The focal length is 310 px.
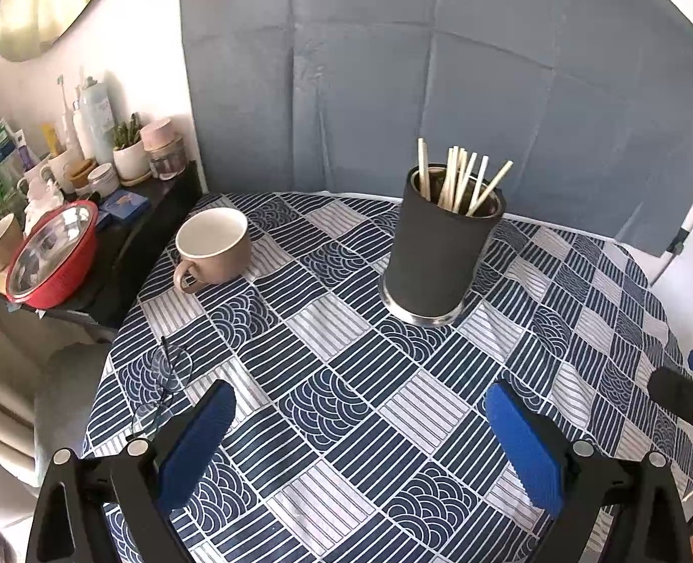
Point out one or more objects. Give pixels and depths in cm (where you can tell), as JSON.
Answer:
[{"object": "red bowl", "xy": [52, 254]}, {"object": "dark side shelf", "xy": [153, 219], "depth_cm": 40.4}, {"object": "blue-grey backdrop", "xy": [411, 83], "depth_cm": 38.8}, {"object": "black cylindrical holder", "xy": [436, 260], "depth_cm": 30.5}, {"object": "beige mug", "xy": [214, 249]}]

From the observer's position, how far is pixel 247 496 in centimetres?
22.8

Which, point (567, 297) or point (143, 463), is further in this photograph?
point (567, 297)

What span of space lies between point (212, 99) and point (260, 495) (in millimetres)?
554

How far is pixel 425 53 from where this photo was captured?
0.35 metres

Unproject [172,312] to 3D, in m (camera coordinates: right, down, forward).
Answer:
(-0.231, 0.038, 0.363)

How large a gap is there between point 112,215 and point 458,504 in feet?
1.96

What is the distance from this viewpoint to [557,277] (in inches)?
17.90

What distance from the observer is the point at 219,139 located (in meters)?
0.47

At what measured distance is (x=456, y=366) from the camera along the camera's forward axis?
338 millimetres

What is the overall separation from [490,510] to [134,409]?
0.40 meters

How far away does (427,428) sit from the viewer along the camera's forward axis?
0.939 feet

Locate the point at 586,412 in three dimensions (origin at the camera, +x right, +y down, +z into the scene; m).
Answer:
(0.312, 0.167, 0.288)

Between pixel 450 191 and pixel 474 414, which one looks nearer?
pixel 474 414

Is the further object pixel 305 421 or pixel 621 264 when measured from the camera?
pixel 621 264

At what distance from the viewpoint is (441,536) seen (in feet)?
0.68

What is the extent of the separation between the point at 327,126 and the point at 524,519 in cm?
59.2

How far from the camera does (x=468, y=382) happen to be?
0.32 m
